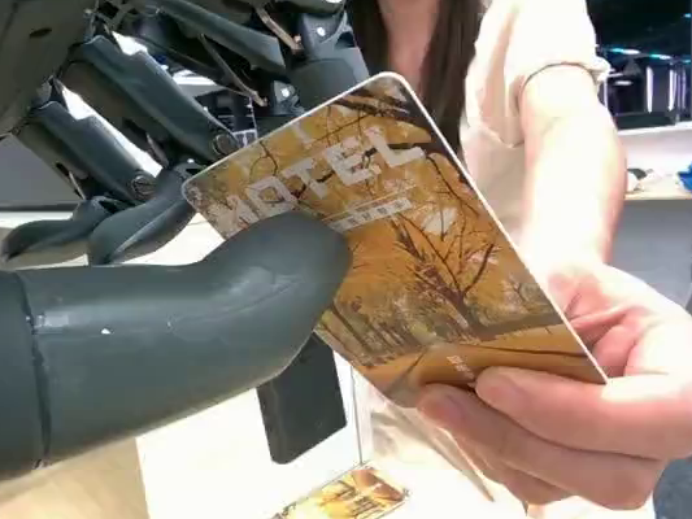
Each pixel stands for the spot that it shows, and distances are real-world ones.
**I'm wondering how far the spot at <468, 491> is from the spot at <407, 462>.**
It's about 5.6 centimeters.

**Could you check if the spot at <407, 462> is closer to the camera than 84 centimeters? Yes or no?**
yes

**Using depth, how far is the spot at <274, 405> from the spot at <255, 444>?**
The distance is about 12.5 centimeters.

